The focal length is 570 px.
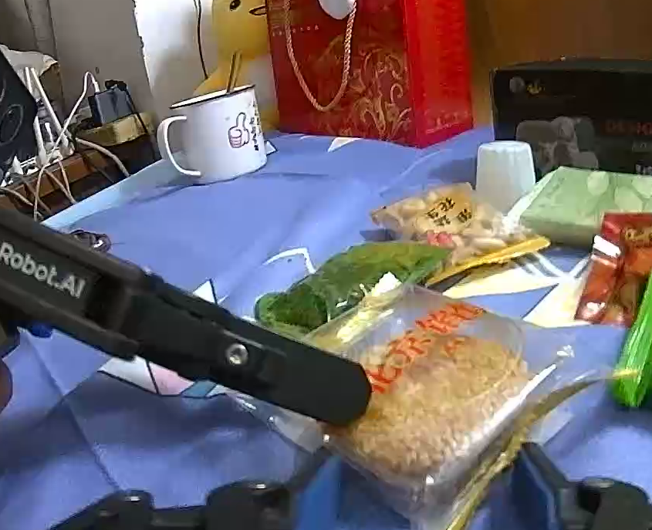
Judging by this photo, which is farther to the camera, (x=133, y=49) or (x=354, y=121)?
(x=133, y=49)

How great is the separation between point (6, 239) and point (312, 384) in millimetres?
82

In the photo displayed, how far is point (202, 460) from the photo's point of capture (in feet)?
0.639

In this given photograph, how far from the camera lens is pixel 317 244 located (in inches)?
13.45

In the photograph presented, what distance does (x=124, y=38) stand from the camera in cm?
85.2

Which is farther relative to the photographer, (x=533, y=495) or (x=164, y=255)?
(x=164, y=255)

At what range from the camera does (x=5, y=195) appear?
76.2cm

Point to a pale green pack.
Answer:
(594,201)

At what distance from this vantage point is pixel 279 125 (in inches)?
27.36

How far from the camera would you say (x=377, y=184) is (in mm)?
432

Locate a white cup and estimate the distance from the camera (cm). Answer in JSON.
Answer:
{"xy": [505, 167], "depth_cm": 30.8}

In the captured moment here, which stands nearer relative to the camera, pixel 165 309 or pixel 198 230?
pixel 165 309

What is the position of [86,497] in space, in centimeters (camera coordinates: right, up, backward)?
(-9.2, -8.2, -18.8)

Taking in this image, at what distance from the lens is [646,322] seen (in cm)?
17.2

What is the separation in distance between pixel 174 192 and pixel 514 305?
16.33 inches

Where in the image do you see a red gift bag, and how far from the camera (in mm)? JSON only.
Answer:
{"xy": [369, 47], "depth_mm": 549}

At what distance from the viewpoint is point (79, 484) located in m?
0.195

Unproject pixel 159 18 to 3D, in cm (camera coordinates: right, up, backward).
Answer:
(-27.9, 39.6, -84.0)

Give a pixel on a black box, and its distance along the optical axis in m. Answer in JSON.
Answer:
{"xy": [648, 136], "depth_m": 0.294}

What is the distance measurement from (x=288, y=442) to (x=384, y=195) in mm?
248

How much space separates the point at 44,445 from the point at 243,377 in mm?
145
